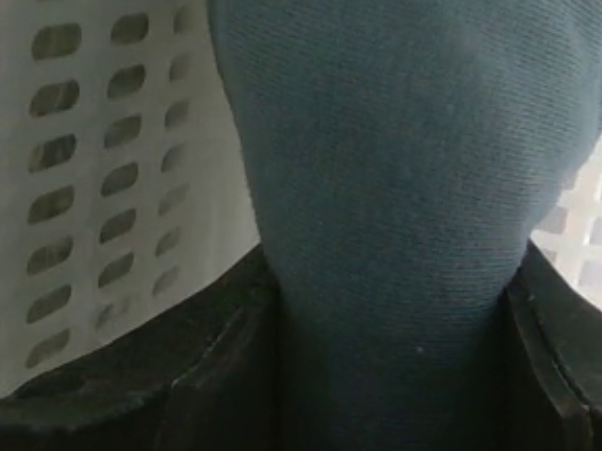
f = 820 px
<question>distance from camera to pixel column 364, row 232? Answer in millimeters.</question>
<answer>I'd estimate 97 mm.</answer>
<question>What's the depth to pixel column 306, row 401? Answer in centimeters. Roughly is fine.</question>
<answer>Roughly 11 cm from the viewpoint.</answer>
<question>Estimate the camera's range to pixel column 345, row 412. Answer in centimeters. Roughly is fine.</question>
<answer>Pixel column 345, row 412 sits about 11 cm away.</answer>
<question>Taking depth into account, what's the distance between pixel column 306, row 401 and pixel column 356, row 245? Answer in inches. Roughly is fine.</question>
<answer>Close to 1 in.</answer>
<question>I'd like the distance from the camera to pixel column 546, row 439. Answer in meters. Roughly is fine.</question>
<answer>The camera is 0.07 m from pixel column 546, row 439.</answer>
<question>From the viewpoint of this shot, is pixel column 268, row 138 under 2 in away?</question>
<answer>no</answer>
